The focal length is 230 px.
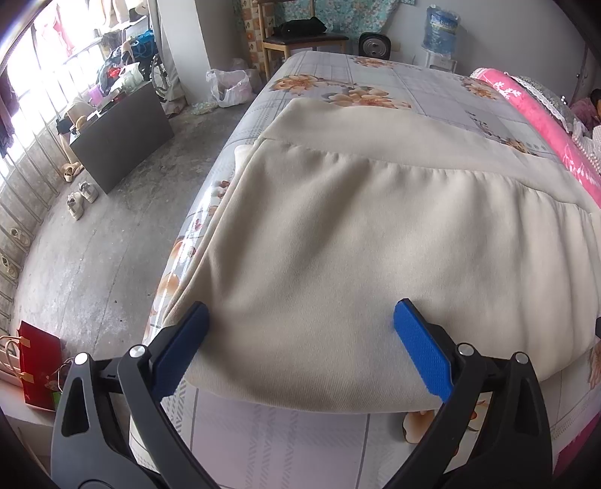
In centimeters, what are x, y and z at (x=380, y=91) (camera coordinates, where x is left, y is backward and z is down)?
(-12.5, -28.9, -23.8)

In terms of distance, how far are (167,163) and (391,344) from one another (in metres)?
1.265

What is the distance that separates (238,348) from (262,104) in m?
0.297

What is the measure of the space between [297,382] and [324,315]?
0.035m

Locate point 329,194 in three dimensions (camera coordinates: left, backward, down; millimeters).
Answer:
(-17, -135, -30)

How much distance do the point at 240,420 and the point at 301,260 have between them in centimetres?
9.8

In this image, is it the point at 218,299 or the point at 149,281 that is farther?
the point at 149,281

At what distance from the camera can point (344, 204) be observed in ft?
0.445

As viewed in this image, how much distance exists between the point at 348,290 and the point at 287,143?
0.364ft

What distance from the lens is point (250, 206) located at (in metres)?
0.134

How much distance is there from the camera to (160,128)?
1021mm

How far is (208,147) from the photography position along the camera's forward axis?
103.3 centimetres

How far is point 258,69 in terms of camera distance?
1315mm

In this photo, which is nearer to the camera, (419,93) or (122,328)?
(419,93)

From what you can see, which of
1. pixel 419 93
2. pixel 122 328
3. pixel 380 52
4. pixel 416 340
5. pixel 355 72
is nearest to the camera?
pixel 416 340

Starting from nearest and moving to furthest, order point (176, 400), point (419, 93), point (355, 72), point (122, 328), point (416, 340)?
point (416, 340) → point (176, 400) → point (419, 93) → point (355, 72) → point (122, 328)

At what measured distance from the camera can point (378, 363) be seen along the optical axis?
3.70 inches

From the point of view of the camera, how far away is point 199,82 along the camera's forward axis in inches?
45.78

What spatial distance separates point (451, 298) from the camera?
10.4 cm

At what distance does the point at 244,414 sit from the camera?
3.89 inches

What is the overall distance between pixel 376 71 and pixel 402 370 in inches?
19.55

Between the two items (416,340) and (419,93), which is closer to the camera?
(416,340)

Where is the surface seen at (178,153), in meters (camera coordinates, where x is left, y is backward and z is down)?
(0.651, -1.040, -0.479)
